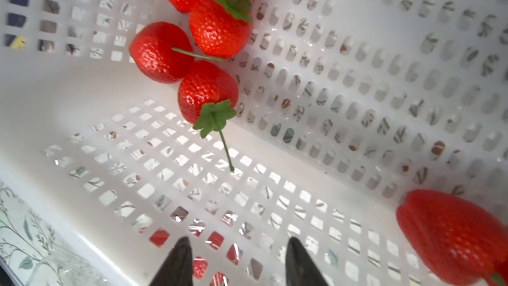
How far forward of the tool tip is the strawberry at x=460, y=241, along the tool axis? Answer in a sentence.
In the gripper's forward direction, the gap from the tips to the strawberry at x=460, y=241 measures 0.019 m.

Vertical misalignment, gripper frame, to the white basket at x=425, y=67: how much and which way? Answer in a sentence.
In the wrist view, the vertical jog that puts the tool tip in line with the white basket at x=425, y=67 is 0.043 m up.

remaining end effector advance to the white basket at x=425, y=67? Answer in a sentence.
Along where the gripper points, the separation between its tips and the white basket at x=425, y=67 is 0.074 m.

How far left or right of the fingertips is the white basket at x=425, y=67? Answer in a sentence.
To line the gripper up with the white basket at x=425, y=67, it needs to move 0.101 m right.

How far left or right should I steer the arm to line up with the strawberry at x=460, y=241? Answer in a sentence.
For the fingers to line up with the strawberry at x=460, y=241, the hand should shift 0.103 m right.

